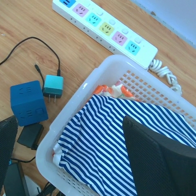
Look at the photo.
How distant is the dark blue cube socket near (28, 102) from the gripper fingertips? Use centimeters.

18 cm

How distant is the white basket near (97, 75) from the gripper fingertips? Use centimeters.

19 cm

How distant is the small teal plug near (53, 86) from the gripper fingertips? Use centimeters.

25 cm

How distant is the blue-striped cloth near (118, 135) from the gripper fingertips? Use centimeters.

23 cm

